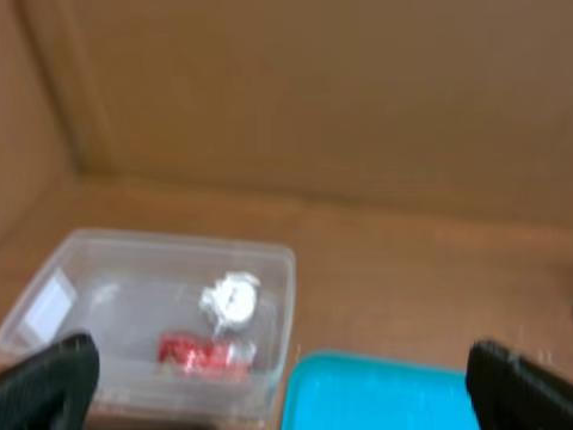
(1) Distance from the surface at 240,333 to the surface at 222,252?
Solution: 11.5 cm.
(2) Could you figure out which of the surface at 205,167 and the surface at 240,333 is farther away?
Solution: The surface at 205,167.
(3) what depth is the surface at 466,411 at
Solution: 46.2 cm.
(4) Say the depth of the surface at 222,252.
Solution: 52.5 cm.
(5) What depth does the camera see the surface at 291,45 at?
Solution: 58.8 cm.
